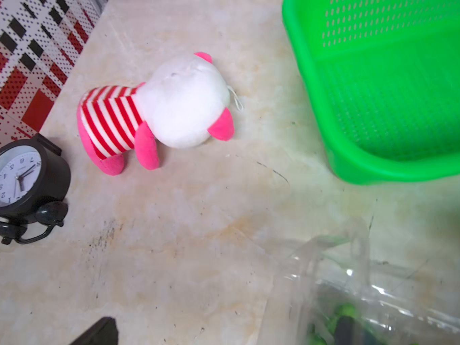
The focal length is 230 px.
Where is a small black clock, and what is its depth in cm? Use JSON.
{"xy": [25, 176], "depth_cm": 31.0}
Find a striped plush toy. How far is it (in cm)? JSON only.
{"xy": [174, 108], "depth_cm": 25.9}
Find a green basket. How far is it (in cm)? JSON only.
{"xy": [424, 75], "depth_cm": 30.6}
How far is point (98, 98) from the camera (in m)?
0.270
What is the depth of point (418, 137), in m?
0.279
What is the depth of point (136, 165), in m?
0.329
